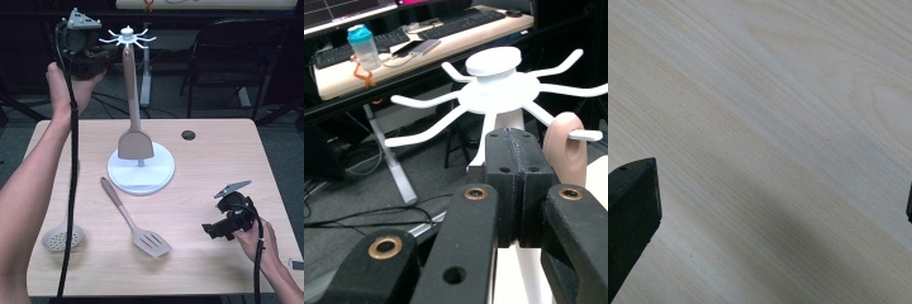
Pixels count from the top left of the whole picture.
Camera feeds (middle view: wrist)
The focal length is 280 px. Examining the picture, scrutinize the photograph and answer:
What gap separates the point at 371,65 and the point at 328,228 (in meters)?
0.95

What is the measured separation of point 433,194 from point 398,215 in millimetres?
222

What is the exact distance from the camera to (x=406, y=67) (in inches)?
44.34

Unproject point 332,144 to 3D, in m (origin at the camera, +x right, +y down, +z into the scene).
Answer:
(-0.922, -0.053, 2.199)

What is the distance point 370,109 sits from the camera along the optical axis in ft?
5.28

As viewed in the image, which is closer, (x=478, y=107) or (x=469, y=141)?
(x=478, y=107)

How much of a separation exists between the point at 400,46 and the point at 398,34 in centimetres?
19.8

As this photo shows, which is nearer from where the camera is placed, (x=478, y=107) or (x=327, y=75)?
(x=478, y=107)

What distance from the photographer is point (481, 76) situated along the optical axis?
0.13 meters

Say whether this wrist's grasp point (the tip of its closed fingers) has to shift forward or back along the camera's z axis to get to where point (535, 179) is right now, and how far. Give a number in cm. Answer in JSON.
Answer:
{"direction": "back", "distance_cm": 2.7}

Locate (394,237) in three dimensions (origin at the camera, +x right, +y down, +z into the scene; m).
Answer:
(-0.013, 0.019, 0.063)

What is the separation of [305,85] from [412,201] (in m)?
0.77

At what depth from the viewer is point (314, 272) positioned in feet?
4.53

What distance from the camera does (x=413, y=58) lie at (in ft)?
3.80

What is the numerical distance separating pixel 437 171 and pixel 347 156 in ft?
2.51

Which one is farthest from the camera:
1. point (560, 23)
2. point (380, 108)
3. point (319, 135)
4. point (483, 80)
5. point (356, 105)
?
point (380, 108)

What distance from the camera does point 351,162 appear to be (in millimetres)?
2035

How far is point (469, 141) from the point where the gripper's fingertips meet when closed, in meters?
1.10

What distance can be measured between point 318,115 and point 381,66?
348mm

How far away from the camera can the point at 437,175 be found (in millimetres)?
1715

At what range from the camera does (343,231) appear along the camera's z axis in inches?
60.75

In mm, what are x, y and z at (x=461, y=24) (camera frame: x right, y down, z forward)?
(33, -657, 1421)

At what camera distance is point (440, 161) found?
1821 millimetres

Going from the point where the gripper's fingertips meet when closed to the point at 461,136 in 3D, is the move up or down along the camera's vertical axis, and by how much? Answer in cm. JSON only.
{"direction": "up", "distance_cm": 7.3}

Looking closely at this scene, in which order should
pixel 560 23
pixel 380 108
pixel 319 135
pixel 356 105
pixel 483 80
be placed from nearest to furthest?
1. pixel 483 80
2. pixel 356 105
3. pixel 560 23
4. pixel 319 135
5. pixel 380 108

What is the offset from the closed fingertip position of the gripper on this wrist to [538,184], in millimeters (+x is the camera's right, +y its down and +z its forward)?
(3, 8, -26)

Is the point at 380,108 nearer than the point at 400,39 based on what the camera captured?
No
